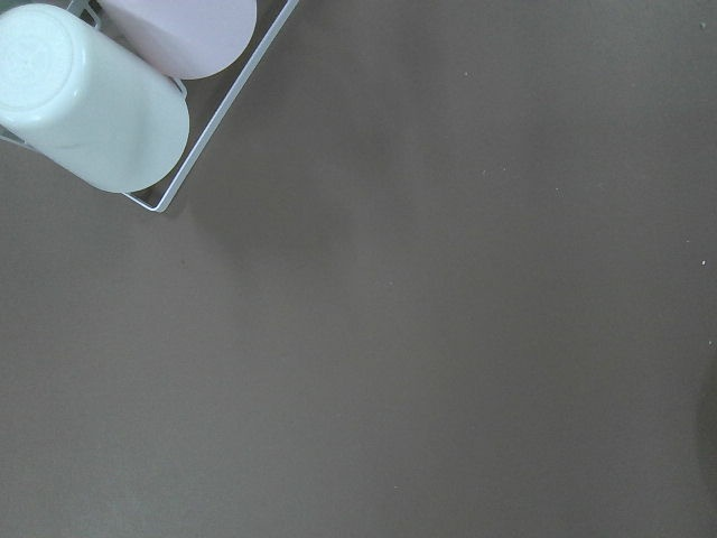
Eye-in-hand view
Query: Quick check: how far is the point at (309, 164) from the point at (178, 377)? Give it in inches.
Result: My estimate is 7.3 in.
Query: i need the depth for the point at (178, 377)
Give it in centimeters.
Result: About 38.6 cm from the camera.
